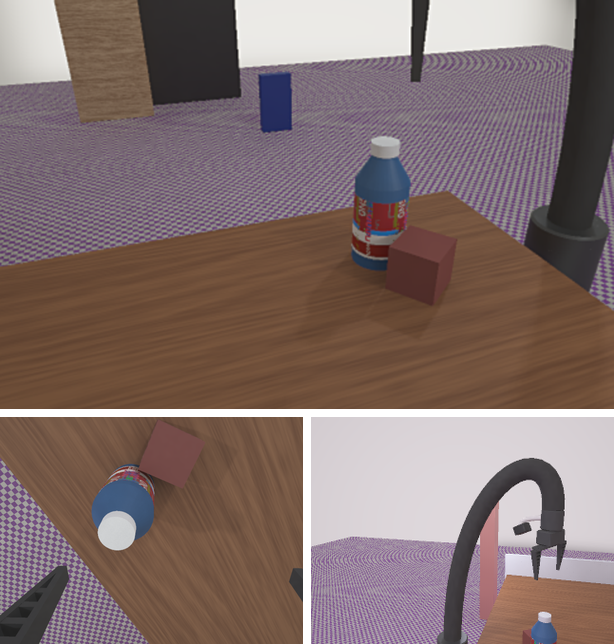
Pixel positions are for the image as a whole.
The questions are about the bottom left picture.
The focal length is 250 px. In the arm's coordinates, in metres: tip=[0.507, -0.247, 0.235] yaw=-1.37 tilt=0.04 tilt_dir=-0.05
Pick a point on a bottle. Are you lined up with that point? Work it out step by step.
Bottle: at (124, 507)
Where the gripper would land: (165, 480)
Error right in the picture ~ -0.037 m
Error up in the picture ~ -0.006 m
Picture right, in the arm's axes = (cos(yaw), sin(yaw)) = (cos(-1.37), sin(-1.37)) = (0.199, -0.980)
Picture up, in the arm's axes = (-sin(yaw), cos(yaw)) = (0.980, 0.199)
Move = error right * picture right + error up * picture up = -0.037 * (0.199, -0.980) + (-0.006) * (0.980, 0.199) = (-0.013, 0.035) m
New position = tip + move = (0.507, -0.247) + (-0.013, 0.035) = (0.494, -0.212) m
Length of the move = sqrt((-0.013)**2 + 0.035**2) = 0.037 m
Lined up (within 0.02 m)? 0.037 >= 0.02, so no
